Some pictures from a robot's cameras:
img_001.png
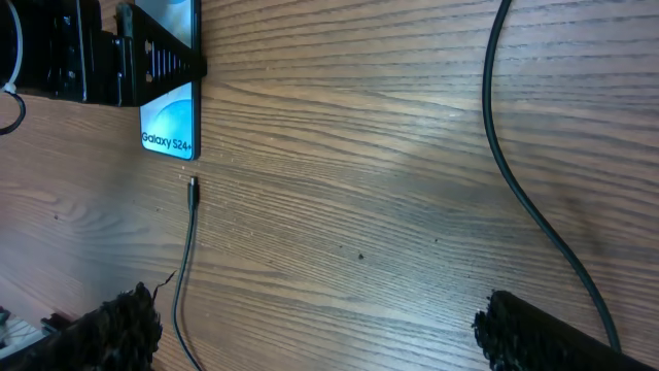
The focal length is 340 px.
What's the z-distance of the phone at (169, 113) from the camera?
Approximately 31.2cm.

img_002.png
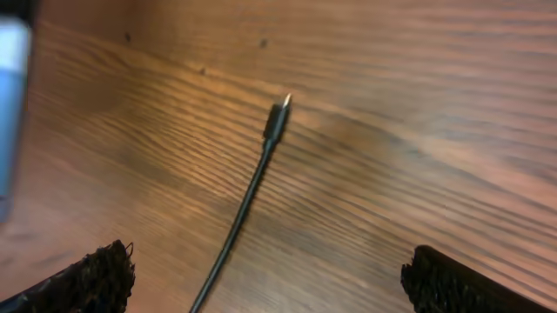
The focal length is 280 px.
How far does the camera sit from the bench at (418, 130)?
Approximately 14.3cm.

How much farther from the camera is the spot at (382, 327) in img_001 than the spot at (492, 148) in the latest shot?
13.6cm.

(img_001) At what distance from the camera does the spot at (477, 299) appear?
Approximately 23.1cm.

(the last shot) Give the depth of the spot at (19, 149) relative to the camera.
Approximately 23.0cm.

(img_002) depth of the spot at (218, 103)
Approximately 17.7cm.

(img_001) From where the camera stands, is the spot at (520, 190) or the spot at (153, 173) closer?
The spot at (520, 190).

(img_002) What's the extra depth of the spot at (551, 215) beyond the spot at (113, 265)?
Approximately 4.4cm.

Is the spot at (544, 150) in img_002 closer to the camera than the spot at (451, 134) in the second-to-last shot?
Yes.

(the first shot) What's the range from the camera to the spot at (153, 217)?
Approximately 37.0cm.

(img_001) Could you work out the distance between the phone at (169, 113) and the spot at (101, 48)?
Approximately 10.0cm.

